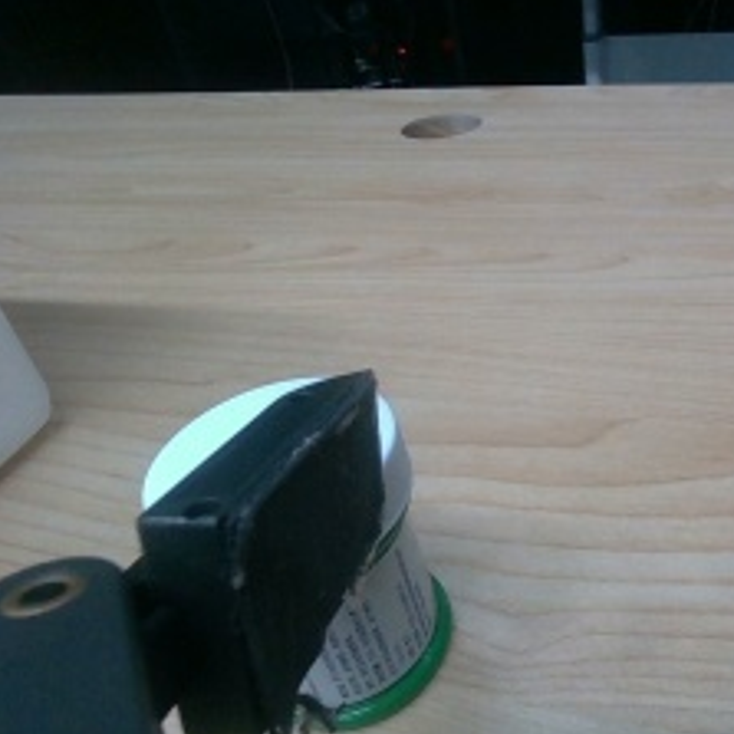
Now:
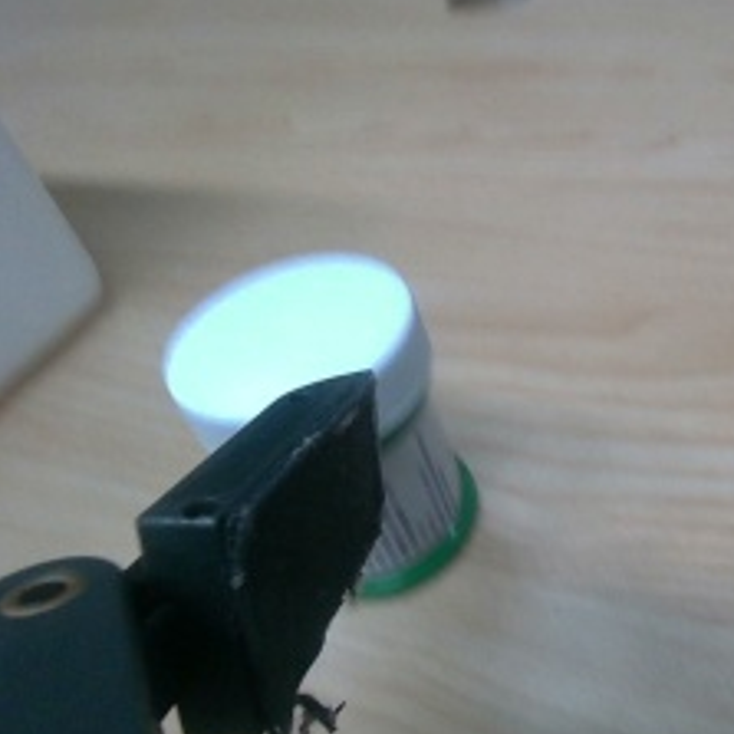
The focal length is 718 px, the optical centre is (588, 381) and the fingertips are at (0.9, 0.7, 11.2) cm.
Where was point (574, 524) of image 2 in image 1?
[550, 638]
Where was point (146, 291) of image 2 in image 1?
[97, 415]
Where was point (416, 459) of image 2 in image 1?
[395, 574]
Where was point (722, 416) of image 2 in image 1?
[690, 522]
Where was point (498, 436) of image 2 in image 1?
[470, 551]
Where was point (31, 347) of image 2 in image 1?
out of view
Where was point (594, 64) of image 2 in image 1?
[545, 188]
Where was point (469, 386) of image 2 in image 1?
[439, 503]
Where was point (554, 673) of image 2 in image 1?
out of view
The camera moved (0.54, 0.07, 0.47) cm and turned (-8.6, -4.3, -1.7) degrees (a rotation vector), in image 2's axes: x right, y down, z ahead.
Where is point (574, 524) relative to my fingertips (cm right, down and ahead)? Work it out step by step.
Same point in image 1: (550, 638)
Lens distortion: small
Corrected for the turn = (550, 638) rotated by (8.6, 4.3, 1.7) degrees = (599, 521)
Shift in x = 599 − 574 = 25 px
Pixels from centre = 599 − 588 = 11 px
Depth = (focal length × move right − pixels from centre × move ahead) / shift = (718 × 0.54 − 11 × 0.47) / 25 = (387.72 − 5.17) / 25 = 382.55 / 25 = 15.3 cm
Right of the camera = (x − centre x) × depth / focal length = (574 − 588) × 15.3 / 718 = -0.3 cm
Down from the camera = (y − centre y) × depth / focal length = (524 − 381) × 15.3 / 718 = 3.0 cm
Offset = (right, down, depth) − fingertips = (-0.3, 3.0, 15.3) − (0.9, 0.7, 11.2) = (-1.2, 2.3, 4.1) cm
If I closed now, would that point be between the fingertips? no
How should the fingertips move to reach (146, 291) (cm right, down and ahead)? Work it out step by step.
Same point in image 1: (97, 415)
Lens distortion: small
Corrected for the turn = (97, 415) rotated by (8.6, 4.3, 1.7) degrees = (171, 295)
Shift in x = 171 − 146 = 25 px
Pixels from centre = 171 − 588 = -417 px
Depth = (focal length × move right − pixels from centre × move ahead) / shift = (718 × 0.54 − (-417) × 0.47) / 25 = (387.72 − (-195.99)) / 25 = 583.71 / 25 = 23.3 cm
Right of the camera = (x − centre x) × depth / focal length = (146 − 588) × 23.3 / 718 = -14.3 cm
Down from the camera = (y − centre y) × depth / focal length = (291 − 381) × 23.3 / 718 = -2.9 cm
Offset = (right, down, depth) − fingertips = (-14.3, -2.9, 23.3) − (0.9, 0.7, 11.2) = (-15.2, -3.6, 12.1) cm
If I closed now, would that point be between the fingertips? no
